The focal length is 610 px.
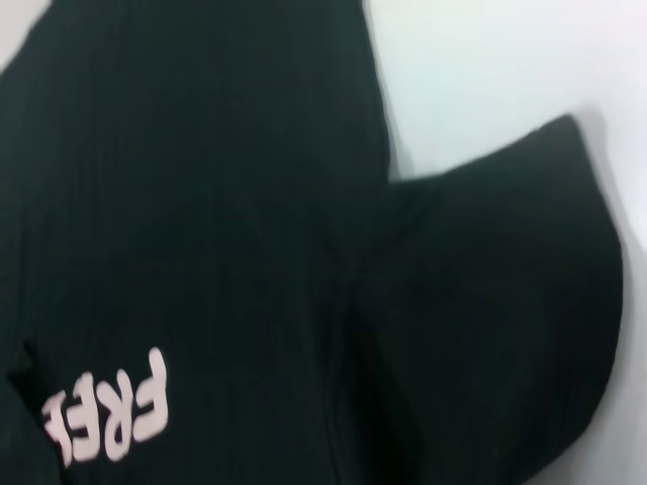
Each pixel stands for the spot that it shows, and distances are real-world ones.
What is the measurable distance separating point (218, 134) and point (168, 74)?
0.331 ft

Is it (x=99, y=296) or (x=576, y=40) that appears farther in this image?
(x=99, y=296)

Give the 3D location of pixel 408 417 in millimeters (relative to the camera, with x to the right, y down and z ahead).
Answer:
(31, 69, 243)

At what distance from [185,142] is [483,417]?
27.8 cm

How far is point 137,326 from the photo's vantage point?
0.399m

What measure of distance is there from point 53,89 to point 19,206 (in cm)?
12.1

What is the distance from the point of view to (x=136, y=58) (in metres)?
0.497

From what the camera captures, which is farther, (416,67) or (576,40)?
(416,67)

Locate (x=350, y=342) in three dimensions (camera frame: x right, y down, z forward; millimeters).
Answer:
(9, 43, 270)

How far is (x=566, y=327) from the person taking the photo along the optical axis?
0.698 ft

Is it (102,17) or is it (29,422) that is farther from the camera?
(102,17)

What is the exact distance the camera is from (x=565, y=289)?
0.215 metres

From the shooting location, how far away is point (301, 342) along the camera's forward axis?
29.2cm

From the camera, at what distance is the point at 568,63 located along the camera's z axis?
23.5 cm

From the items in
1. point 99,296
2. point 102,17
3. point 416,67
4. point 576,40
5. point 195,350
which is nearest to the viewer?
point 576,40

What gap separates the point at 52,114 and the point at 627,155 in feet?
1.792

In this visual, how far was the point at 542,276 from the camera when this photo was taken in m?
0.221

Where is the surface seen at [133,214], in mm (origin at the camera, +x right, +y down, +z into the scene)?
(-140, -21, 439)

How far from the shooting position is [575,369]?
0.689ft

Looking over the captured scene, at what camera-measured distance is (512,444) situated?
0.218m

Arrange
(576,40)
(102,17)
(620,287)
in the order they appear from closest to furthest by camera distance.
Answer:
1. (620,287)
2. (576,40)
3. (102,17)

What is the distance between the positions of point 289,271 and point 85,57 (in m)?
0.386

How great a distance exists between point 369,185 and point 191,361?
0.489 ft
